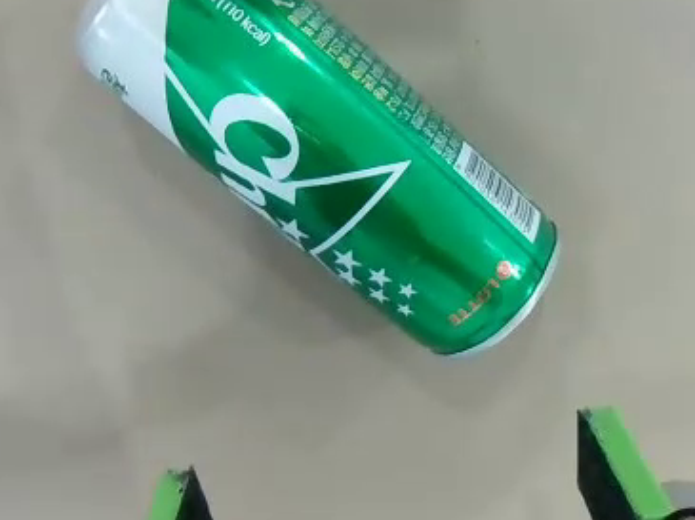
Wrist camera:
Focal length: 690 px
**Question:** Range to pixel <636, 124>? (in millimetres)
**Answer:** 229 millimetres

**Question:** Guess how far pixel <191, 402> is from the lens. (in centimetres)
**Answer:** 24.3 centimetres

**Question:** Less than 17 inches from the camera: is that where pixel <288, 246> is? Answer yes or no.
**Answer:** Yes

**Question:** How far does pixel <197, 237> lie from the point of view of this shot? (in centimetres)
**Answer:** 22.8 centimetres

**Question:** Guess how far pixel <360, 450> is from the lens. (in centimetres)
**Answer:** 25.3 centimetres

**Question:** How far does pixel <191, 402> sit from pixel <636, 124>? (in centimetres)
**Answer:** 19.0 centimetres

